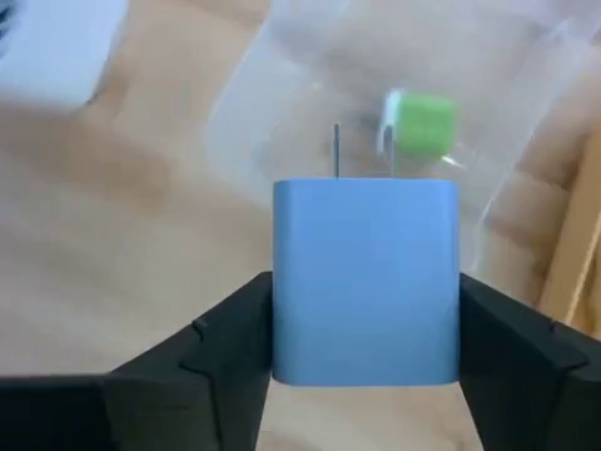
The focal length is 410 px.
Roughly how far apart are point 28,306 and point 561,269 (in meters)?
0.340

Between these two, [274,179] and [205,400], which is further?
[274,179]

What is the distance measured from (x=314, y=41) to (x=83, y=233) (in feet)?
0.650

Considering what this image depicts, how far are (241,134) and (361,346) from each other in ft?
0.682

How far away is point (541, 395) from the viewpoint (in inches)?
2.51

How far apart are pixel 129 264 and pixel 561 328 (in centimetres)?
26.2

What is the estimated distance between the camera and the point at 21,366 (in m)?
0.288

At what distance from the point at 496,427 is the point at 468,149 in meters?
0.207

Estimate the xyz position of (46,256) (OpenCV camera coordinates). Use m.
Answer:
(-0.170, 0.021, 0.284)

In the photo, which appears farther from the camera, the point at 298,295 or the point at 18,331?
the point at 18,331

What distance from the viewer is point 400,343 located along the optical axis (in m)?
0.085

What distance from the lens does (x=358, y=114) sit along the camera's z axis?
0.852 ft

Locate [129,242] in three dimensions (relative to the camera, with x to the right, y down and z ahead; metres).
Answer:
(-0.112, 0.011, 0.278)

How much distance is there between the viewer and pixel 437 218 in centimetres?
8.6

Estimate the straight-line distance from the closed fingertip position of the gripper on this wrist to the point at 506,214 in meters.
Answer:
0.184

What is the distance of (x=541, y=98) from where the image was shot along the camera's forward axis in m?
0.246

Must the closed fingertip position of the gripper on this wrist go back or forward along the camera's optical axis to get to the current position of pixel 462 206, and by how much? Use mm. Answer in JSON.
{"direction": "forward", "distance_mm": 146}

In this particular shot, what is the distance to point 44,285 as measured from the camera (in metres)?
0.285

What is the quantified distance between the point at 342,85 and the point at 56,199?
20.4cm

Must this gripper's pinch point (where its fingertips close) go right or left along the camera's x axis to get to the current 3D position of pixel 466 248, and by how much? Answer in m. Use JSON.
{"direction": "right", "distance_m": 0.088}

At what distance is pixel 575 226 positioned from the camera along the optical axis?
8.59 inches

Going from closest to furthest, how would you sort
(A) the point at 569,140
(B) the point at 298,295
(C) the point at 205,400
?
1. (C) the point at 205,400
2. (B) the point at 298,295
3. (A) the point at 569,140

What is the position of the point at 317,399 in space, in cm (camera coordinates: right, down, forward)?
(1.2, 11.4, 26.7)

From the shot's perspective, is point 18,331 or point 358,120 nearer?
point 358,120

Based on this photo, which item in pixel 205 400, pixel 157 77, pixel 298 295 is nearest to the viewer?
pixel 205 400

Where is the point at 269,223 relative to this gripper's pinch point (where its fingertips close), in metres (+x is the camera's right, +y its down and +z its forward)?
(-0.037, -0.020, 0.159)

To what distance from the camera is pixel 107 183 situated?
278 millimetres
